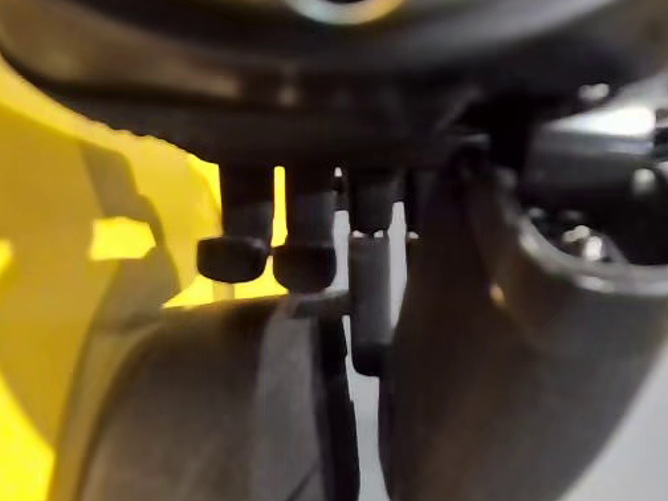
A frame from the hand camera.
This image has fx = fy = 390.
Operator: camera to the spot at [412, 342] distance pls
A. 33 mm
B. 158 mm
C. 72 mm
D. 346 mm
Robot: C. 72 mm
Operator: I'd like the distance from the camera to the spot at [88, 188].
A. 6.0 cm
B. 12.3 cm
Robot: B. 12.3 cm
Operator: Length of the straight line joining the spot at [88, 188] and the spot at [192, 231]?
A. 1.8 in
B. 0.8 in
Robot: A. 1.8 in
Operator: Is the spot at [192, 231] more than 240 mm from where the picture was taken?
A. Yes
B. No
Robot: B. No
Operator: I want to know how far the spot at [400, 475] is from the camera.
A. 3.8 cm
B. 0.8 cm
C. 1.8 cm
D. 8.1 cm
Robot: D. 8.1 cm
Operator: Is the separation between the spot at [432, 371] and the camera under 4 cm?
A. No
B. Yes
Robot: A. No
